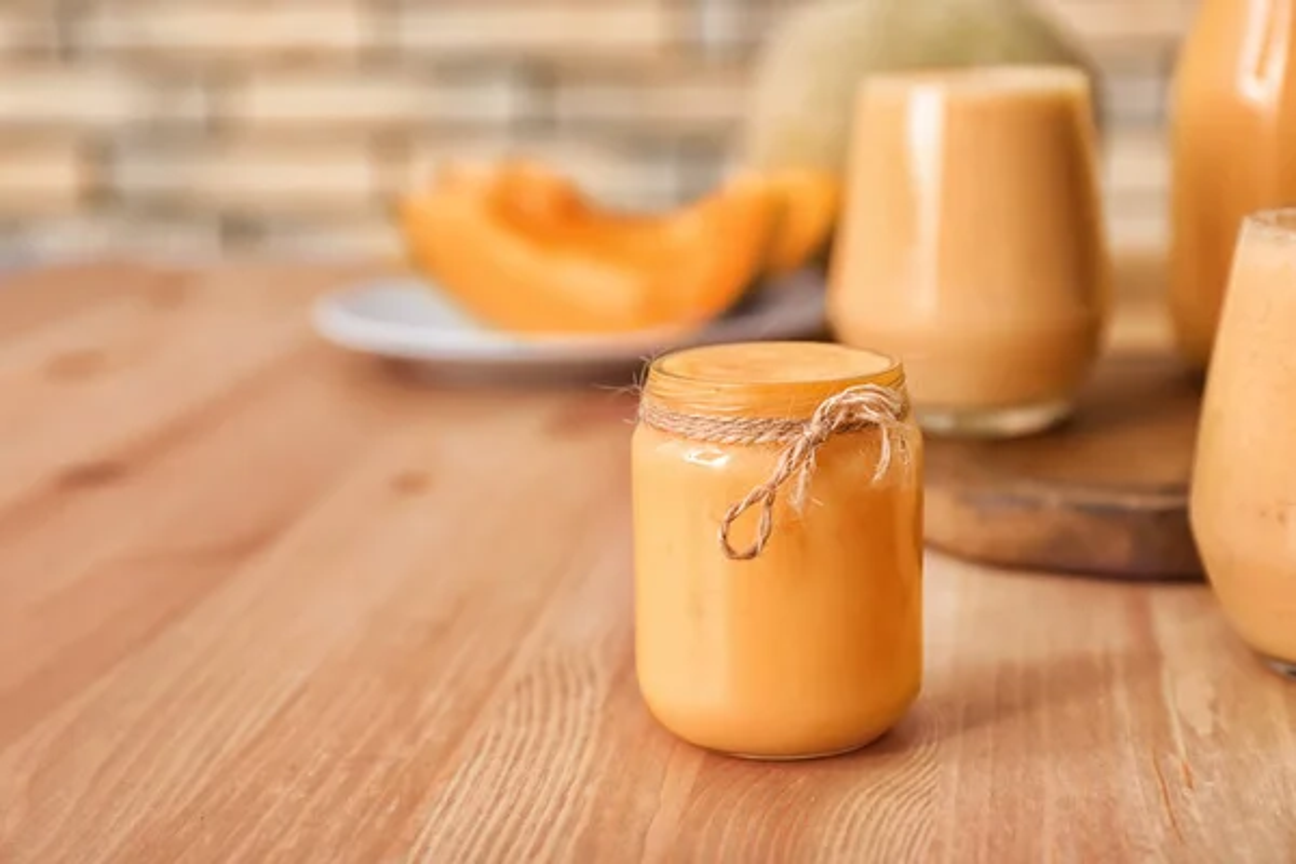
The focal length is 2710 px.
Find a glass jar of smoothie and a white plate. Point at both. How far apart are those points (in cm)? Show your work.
Glass jar of smoothie: pixel (776, 549), depth ≈ 66.5 cm
White plate: pixel (482, 346), depth ≈ 100.9 cm
Gap across the image ≈ 11.1 cm
Depth gap = 100.9 − 66.5 = 34.4 cm
Straight-line distance = √(gap across the image² + depth gap²) = √(11.1² + 34.4²) = 36.1 cm
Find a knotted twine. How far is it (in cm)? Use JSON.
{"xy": [795, 448], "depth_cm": 65.6}
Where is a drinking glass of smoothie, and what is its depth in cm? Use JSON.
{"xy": [975, 245], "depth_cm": 84.9}
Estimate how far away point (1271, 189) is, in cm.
83.1
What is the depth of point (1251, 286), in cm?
69.6
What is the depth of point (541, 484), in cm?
89.4
